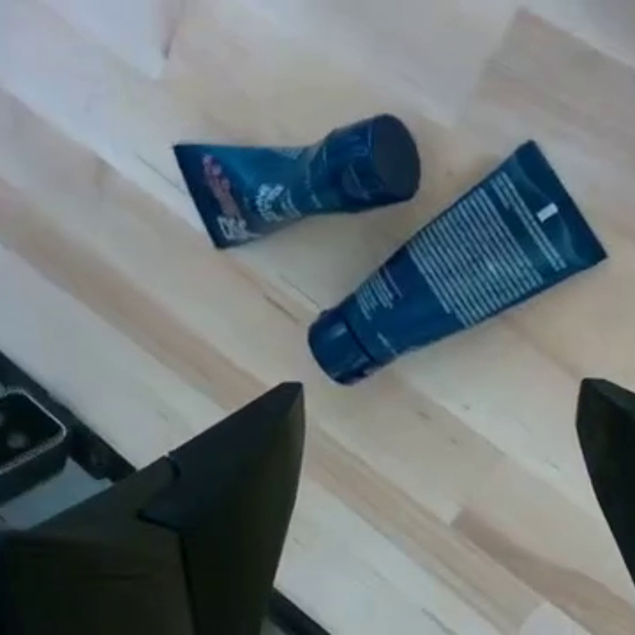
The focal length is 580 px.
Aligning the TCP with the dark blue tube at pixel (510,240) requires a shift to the right.
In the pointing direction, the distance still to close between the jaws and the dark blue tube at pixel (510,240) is 0.092 m.
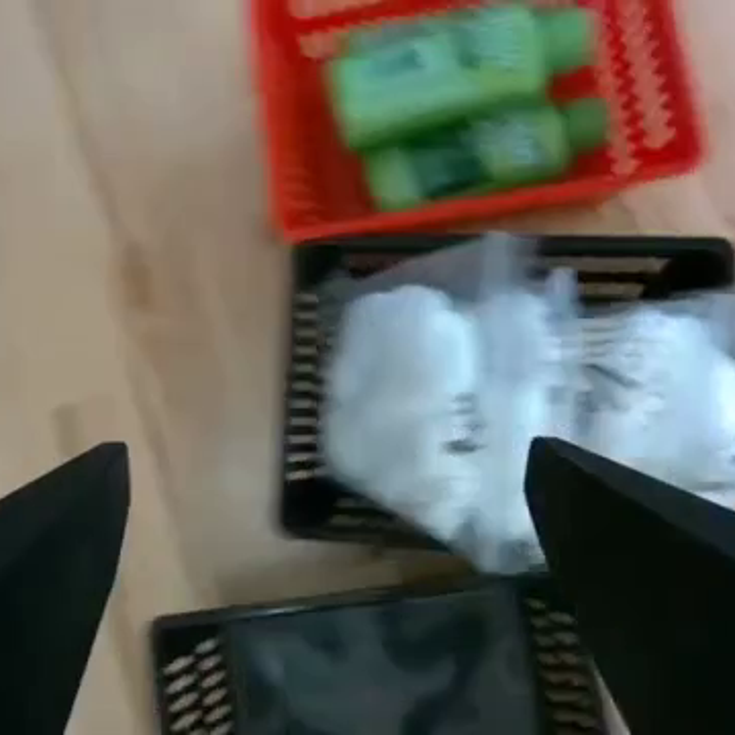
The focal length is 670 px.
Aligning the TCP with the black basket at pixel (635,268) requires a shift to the right.
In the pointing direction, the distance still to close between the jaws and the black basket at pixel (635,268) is 0.133 m.
